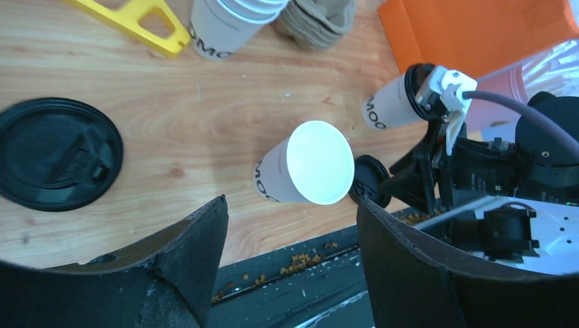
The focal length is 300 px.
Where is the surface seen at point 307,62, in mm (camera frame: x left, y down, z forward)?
(-20, -167, 473)

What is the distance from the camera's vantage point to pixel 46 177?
234 millimetres

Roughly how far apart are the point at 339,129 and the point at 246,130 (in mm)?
165

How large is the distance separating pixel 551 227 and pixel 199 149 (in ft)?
1.750

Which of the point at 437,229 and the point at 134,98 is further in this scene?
the point at 437,229

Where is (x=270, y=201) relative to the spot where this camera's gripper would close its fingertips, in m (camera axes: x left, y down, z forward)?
(0.031, 0.029, 0.241)

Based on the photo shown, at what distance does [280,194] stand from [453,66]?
1.369 feet

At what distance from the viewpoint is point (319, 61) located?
1.603ft

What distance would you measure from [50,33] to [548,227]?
696 millimetres

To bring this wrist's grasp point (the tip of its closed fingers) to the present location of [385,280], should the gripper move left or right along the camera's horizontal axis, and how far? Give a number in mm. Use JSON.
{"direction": "right", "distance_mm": 33}

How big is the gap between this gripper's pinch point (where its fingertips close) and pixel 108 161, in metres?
0.198

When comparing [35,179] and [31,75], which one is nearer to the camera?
[35,179]

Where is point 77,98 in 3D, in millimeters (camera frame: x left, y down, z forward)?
(218, -68, 293)

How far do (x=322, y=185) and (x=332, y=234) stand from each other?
6.83 inches

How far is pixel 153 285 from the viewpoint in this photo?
6.8 centimetres

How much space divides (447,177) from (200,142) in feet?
0.921

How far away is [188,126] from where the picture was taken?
350mm

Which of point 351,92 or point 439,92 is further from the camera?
point 351,92

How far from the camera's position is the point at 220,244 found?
12.9 centimetres

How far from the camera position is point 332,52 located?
50.9 centimetres

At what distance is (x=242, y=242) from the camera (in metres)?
0.360

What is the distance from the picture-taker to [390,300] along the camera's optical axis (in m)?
0.096

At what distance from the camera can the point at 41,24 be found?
288 millimetres

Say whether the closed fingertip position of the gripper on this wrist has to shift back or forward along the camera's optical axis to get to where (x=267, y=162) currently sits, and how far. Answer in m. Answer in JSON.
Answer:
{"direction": "forward", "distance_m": 0.186}

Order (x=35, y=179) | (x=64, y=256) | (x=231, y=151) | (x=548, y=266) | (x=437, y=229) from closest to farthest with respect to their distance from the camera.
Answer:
(x=35, y=179), (x=64, y=256), (x=231, y=151), (x=548, y=266), (x=437, y=229)

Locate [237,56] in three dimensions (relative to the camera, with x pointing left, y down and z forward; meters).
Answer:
(0.078, -0.152, 0.405)

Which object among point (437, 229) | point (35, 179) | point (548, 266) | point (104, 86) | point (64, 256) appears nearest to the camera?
point (35, 179)
